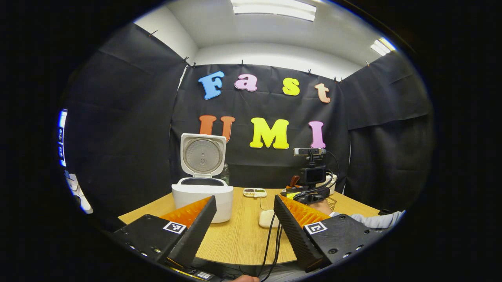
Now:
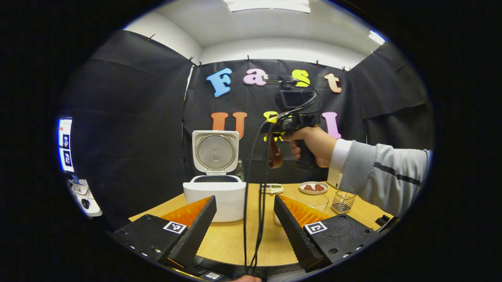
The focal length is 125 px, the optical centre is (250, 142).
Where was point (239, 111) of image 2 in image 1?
[228, 116]
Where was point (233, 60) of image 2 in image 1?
[227, 64]
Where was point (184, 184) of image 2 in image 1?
[173, 185]
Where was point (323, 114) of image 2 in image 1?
[310, 123]
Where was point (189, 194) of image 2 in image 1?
[177, 195]
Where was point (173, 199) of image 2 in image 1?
[160, 200]
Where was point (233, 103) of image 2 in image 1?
[222, 107]
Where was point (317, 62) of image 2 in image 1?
[309, 71]
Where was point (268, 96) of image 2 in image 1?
[257, 103]
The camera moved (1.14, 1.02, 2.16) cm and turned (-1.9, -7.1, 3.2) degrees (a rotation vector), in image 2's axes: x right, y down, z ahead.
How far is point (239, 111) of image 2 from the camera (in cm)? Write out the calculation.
Same point in image 1: (228, 116)
Lens distortion: too large to triangulate
Estimated depth ≈ 103.3 cm
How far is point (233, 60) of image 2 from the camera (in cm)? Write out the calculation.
Same point in image 1: (227, 64)
Lens distortion: too large to triangulate
Estimated depth ≈ 103.8 cm
